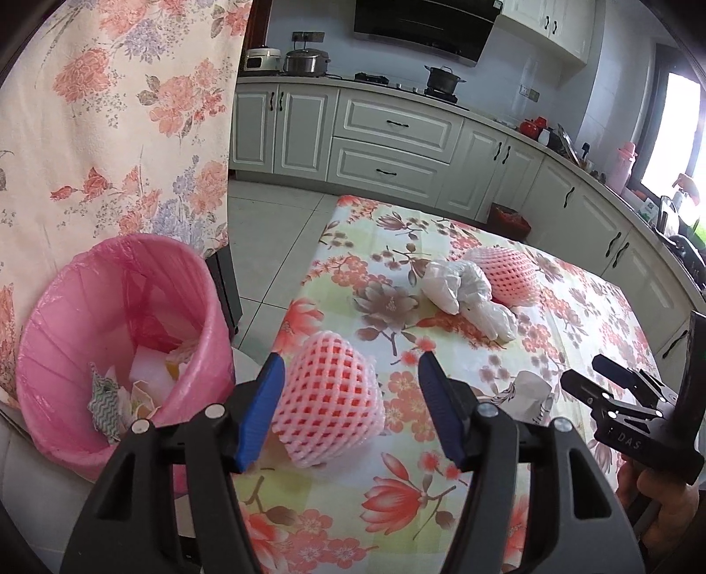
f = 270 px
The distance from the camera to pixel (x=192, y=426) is 6 centimeters.
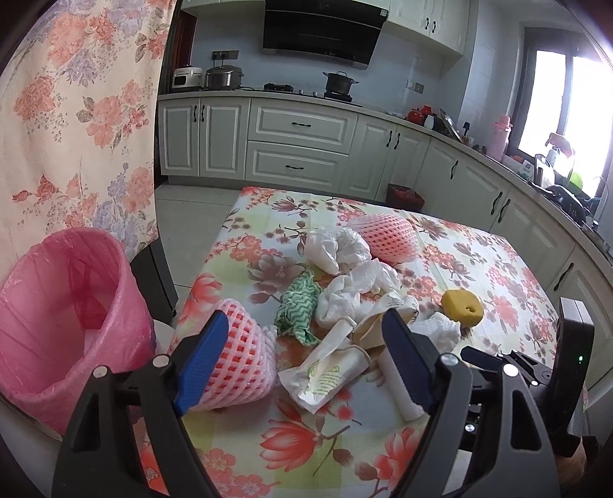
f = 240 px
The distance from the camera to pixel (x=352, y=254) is 30 centimeters.
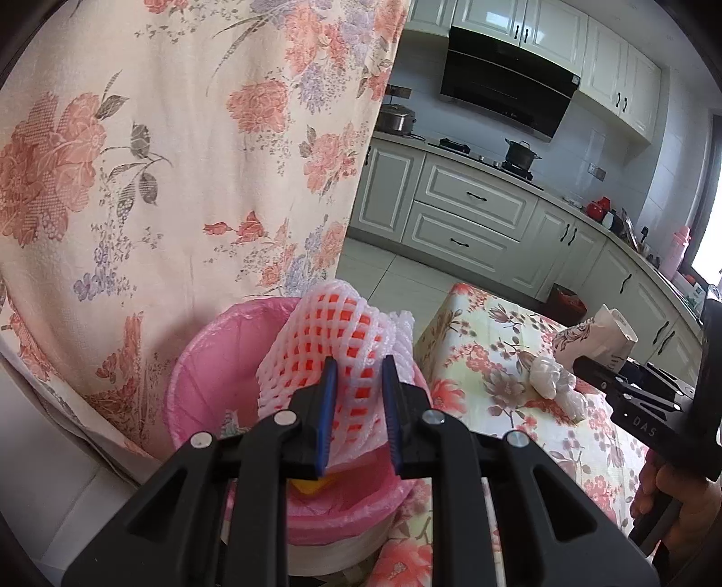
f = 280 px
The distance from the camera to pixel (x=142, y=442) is 19 centimeters.
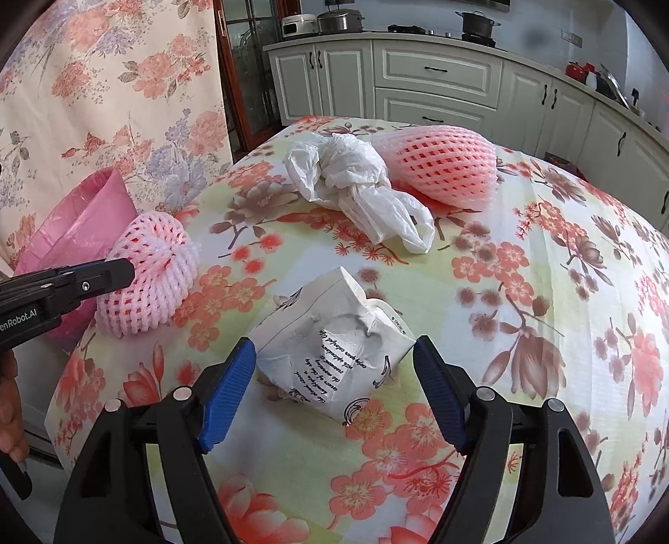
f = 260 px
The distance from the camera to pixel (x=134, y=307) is 14 centimeters.
